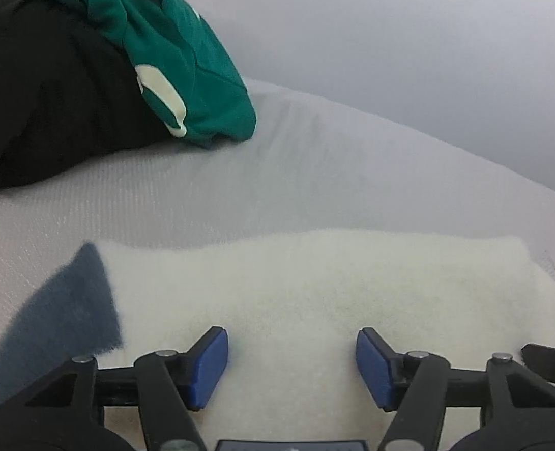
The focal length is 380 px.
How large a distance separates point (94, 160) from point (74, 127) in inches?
2.31

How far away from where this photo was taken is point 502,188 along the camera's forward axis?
614mm

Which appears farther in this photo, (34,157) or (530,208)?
(530,208)

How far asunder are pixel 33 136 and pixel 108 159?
0.102m

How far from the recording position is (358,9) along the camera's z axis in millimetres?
1452

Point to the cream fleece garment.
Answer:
(319,285)

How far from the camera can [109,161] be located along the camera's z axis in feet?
1.258

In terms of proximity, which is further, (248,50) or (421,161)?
(248,50)

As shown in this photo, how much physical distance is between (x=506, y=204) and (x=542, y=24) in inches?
56.21

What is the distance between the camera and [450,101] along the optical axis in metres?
1.539

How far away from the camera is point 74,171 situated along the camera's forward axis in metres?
0.358

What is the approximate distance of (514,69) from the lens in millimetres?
1382

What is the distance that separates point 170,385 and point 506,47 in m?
1.876

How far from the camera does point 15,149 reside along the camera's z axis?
0.281 m

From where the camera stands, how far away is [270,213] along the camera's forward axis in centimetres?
35.1

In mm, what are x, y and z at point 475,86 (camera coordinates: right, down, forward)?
(909, -666, 1475)

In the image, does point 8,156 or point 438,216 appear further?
point 438,216

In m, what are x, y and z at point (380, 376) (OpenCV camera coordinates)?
(0.032, 0.047, 0.107)
